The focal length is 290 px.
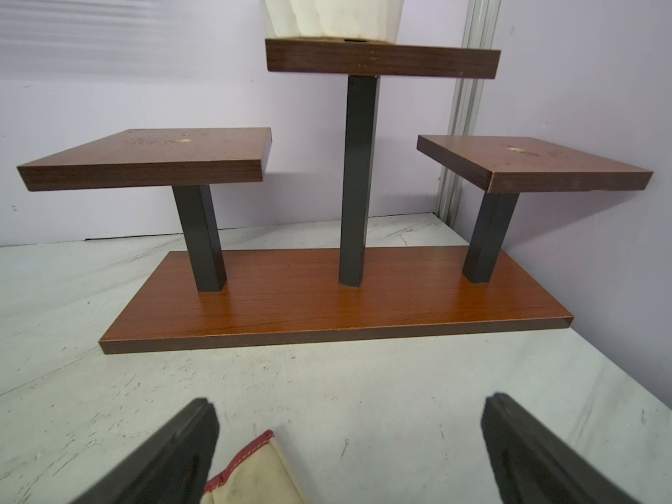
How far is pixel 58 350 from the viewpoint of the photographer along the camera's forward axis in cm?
27.4

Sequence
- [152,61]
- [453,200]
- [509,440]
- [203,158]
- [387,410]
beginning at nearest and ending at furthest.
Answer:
[509,440]
[203,158]
[387,410]
[152,61]
[453,200]

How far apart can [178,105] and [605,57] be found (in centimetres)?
48.3

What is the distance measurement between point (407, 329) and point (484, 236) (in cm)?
13.1

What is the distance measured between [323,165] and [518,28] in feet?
1.014

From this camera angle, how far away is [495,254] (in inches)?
12.70

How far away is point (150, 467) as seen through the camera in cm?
6.9

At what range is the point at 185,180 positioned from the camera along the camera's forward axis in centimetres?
20.6

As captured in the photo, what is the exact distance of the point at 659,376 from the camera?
24.6 cm

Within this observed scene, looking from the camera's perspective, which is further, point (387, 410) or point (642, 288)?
point (642, 288)

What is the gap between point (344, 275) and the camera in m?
0.330

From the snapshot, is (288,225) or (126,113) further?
(288,225)

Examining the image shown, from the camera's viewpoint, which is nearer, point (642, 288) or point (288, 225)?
point (642, 288)

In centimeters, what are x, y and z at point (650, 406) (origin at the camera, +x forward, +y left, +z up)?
(23.2, -26.7, -12.2)

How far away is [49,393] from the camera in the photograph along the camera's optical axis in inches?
9.39

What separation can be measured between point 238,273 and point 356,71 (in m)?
0.254

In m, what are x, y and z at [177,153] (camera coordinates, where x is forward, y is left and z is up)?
(0.221, 0.119, 0.070)

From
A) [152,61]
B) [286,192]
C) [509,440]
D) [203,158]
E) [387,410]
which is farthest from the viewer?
[286,192]

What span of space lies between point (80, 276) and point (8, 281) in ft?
0.242

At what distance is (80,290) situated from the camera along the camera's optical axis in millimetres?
346

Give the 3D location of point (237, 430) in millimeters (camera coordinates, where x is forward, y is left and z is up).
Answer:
(215, 72, -122)

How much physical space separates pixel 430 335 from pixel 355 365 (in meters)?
0.087

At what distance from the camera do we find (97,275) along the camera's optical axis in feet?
1.222
